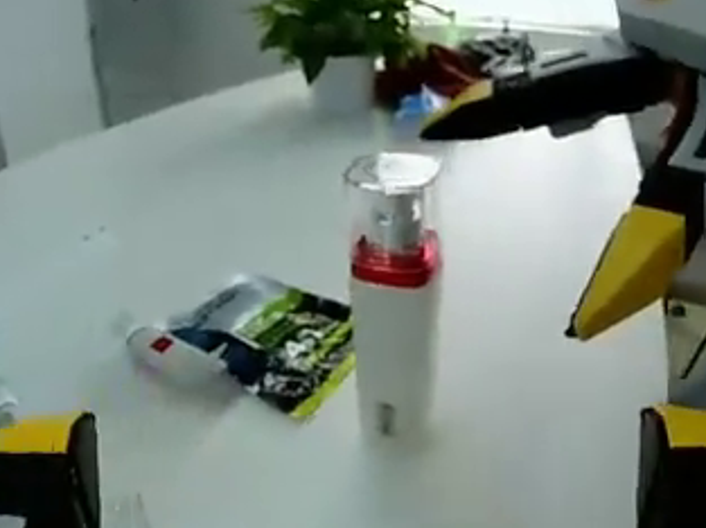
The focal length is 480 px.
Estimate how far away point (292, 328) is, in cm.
36.0
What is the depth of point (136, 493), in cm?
22.3
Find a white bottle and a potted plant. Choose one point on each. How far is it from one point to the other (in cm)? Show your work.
White bottle: pixel (393, 238), depth: about 20.2 cm
Potted plant: pixel (343, 19), depth: about 85.8 cm
Offset in the image plane: about 38.3 cm
Depth offset = 85.8 - 20.2 = 65.6 cm
Distance = sqrt(offset in the image plane^2 + depth offset^2) = sqrt(38.3^2 + 65.6^2) = 76.0 cm
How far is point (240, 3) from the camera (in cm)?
252.3
